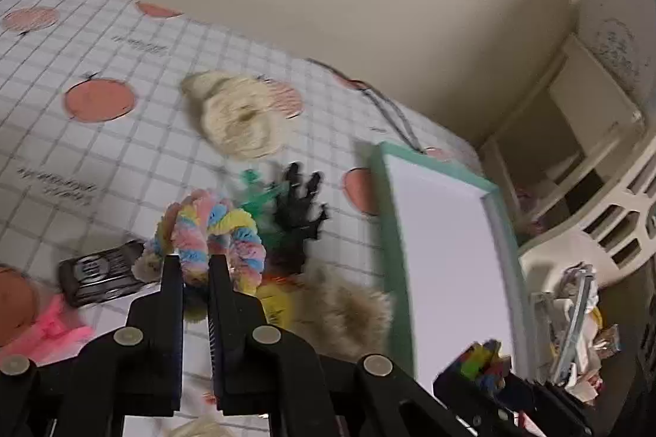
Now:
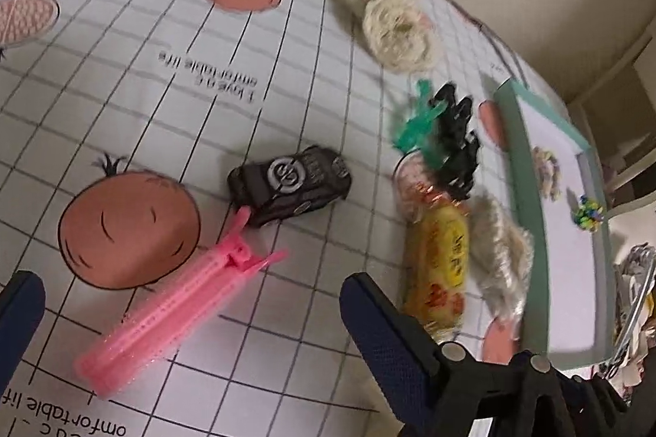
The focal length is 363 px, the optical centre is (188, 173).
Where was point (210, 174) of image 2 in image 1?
[46, 266]
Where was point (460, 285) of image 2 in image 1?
hidden
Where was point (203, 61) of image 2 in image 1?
[53, 172]
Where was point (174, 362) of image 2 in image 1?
hidden
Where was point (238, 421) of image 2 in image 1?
out of view
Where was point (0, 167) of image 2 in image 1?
out of view
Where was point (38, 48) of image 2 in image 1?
out of view
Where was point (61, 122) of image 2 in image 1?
out of view
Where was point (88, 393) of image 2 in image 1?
out of view
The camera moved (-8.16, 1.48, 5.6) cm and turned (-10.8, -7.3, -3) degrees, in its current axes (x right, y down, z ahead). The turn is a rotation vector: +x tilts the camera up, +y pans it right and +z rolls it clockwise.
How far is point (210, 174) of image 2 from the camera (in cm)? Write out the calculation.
Match in image 1: (46, 266)
Lens distortion: too large to triangulate
Depth ≈ 19.8 cm
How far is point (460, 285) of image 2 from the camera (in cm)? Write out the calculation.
Match in image 1: hidden, so can't triangulate
Depth ≈ 16.4 cm
